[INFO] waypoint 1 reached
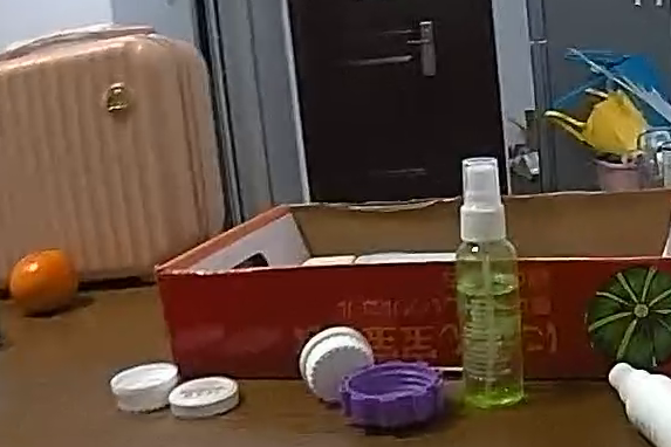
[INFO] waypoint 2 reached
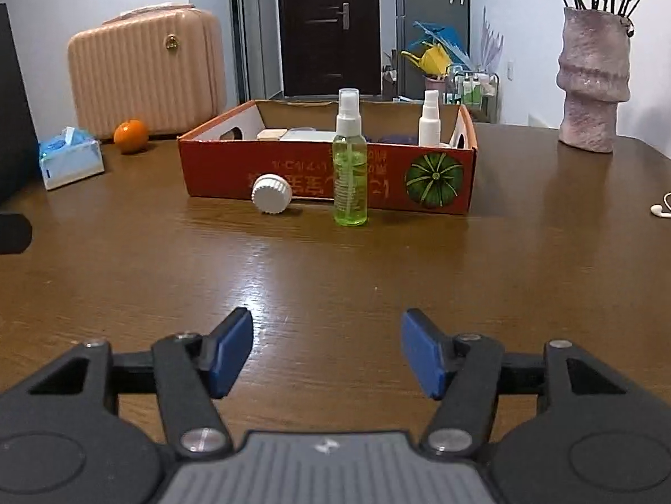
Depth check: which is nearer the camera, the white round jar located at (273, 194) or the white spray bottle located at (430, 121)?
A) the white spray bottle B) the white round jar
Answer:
B)
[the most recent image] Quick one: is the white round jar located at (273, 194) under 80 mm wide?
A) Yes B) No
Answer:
A)
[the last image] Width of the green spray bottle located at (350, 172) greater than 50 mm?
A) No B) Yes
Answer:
A)
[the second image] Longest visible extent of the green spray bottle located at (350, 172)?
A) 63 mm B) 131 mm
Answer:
B)
